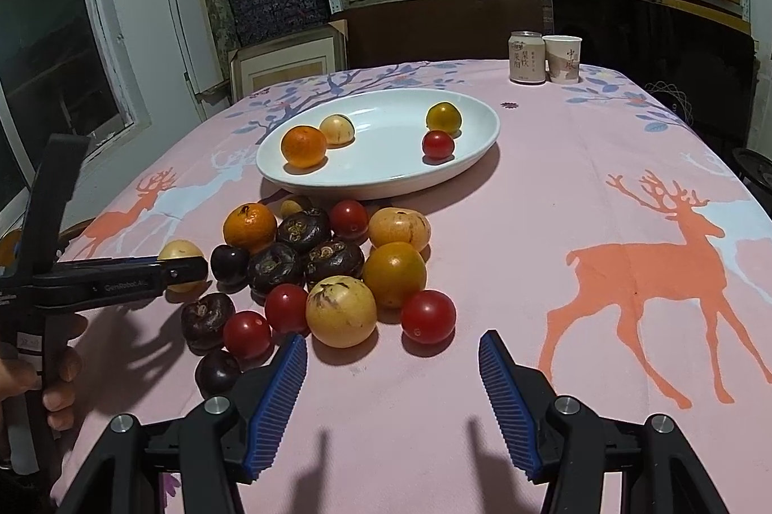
Q: distance between the can at [525, 44] and the paper cup at [562, 49]?
Options: 3 inches | 4 inches | 2 inches | 6 inches
3 inches

Estimate depth: the can.
Options: 30 inches | 19 inches | 12 inches
19 inches

Across, is the red tomato at [427, 313] bigger than 2 inches?
Options: No | Yes
No

Which one is closer to the lens, the red tomato at [427, 313] or the paper cup, in this image?
Options: the red tomato | the paper cup
the red tomato

